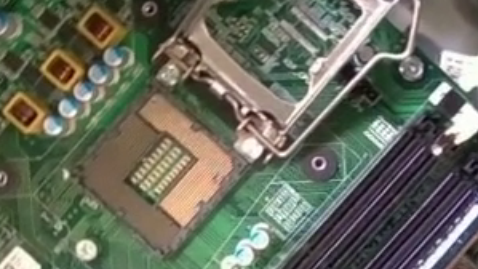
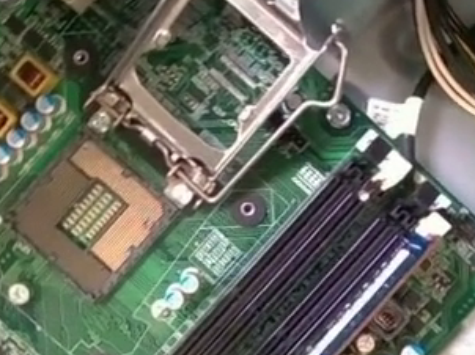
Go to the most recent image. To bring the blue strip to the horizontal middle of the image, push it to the left.
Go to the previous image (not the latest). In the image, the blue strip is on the right.
